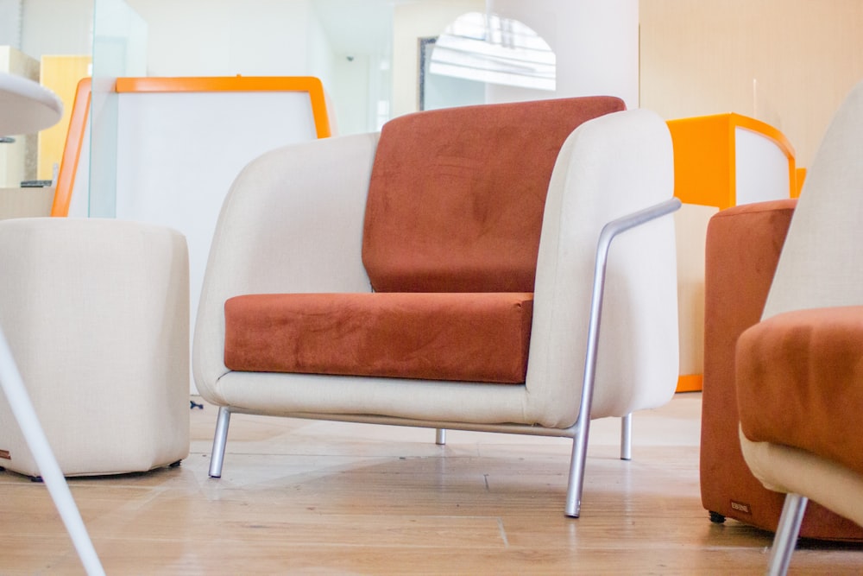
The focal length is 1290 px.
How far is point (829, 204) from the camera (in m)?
1.676
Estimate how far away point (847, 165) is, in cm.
168.0
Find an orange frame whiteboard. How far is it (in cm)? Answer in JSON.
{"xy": [178, 86], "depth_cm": 397.6}
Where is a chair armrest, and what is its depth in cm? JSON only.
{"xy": [633, 270], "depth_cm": 232.1}
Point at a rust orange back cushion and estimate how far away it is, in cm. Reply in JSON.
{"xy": [466, 194], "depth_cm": 266.1}
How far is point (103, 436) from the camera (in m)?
2.400
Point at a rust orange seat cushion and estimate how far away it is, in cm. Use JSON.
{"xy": [382, 334], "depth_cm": 219.4}
